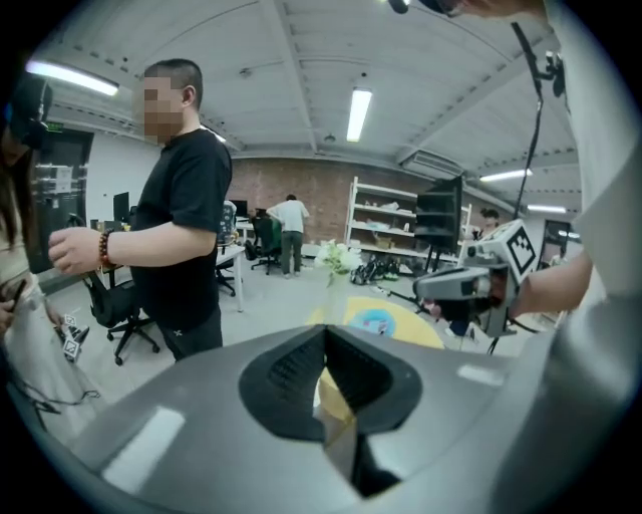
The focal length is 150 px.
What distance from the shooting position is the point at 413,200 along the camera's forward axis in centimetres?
331.5

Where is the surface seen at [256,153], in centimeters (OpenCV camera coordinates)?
(-168.1, -244.4, 334.9)

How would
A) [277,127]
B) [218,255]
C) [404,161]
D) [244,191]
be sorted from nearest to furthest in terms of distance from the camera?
[218,255] → [277,127] → [404,161] → [244,191]

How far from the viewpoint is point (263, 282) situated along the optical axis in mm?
2318

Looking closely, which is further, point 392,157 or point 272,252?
point 392,157

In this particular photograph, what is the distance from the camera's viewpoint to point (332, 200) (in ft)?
11.919

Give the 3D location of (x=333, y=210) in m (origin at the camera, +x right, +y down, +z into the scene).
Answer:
(0.298, -0.931, 3.674)

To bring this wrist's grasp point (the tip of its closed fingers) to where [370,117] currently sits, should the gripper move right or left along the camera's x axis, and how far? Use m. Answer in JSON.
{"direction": "right", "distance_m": 0.815}

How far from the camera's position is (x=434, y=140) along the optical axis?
6.686 feet

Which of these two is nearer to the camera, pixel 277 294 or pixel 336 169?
pixel 277 294

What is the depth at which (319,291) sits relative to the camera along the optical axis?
2308 mm

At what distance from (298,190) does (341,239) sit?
1.645 meters

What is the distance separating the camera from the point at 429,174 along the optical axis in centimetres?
312.6

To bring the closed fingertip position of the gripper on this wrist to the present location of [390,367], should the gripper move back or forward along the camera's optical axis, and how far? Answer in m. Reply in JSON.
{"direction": "back", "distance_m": 0.059}

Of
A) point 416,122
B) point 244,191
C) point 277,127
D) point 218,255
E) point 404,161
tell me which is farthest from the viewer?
point 244,191

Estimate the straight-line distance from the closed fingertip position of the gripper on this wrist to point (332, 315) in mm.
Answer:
550

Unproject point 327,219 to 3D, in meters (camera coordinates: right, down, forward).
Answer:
(0.150, -0.711, 3.718)

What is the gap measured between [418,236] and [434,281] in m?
2.293

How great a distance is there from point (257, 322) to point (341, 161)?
372.6 cm

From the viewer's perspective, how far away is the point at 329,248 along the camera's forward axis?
57.8 cm

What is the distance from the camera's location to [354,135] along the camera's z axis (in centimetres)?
207.0

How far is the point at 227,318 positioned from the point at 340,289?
1.491m

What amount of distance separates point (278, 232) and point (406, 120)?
9.656ft

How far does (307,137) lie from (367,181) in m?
1.781

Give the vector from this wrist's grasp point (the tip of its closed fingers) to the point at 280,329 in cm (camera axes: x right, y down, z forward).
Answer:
(-42.8, 78.6, 129.4)

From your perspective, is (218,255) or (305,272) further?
(305,272)

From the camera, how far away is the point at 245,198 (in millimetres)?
3660
